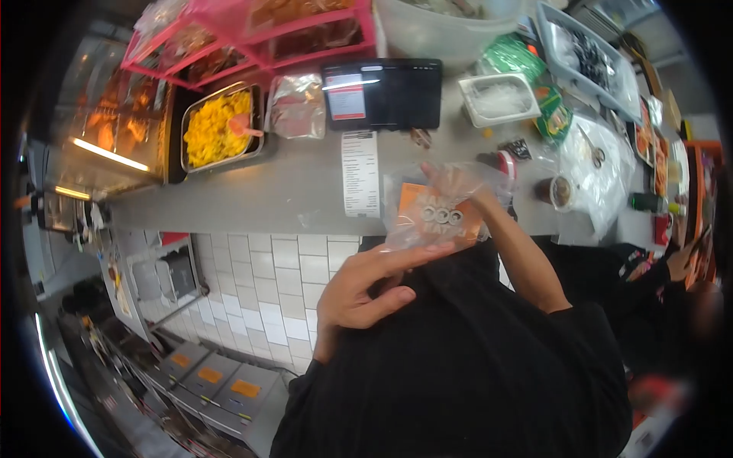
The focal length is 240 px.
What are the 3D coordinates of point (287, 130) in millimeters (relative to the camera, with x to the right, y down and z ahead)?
(-217, -236, 537)

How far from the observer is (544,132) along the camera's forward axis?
44.6 cm

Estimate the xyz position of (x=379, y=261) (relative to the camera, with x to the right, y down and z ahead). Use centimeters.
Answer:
(0.6, 3.4, 21.1)

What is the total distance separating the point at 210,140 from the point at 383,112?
47.7cm

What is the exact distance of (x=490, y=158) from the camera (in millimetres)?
495

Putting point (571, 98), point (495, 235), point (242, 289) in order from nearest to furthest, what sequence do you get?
point (495, 235) < point (571, 98) < point (242, 289)

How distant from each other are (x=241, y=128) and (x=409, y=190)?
0.418 m

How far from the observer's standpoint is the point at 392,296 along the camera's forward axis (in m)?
0.214

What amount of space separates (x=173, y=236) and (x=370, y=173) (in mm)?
1638

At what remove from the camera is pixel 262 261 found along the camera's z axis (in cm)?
137.7

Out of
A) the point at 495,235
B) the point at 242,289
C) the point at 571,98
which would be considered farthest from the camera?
the point at 242,289

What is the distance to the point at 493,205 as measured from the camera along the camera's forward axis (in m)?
0.334

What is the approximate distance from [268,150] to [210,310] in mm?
1817

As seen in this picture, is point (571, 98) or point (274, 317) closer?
point (571, 98)

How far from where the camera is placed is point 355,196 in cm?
53.1

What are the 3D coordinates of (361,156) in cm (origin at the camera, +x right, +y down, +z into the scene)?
(-2.4, -15.0, 50.8)

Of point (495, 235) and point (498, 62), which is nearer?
point (495, 235)

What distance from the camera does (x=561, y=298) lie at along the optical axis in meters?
0.259

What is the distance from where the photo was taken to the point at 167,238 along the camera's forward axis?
1.190 meters

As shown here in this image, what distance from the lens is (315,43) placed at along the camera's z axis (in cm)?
45.5

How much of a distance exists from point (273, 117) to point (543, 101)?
2.173 feet

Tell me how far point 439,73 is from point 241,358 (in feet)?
8.173
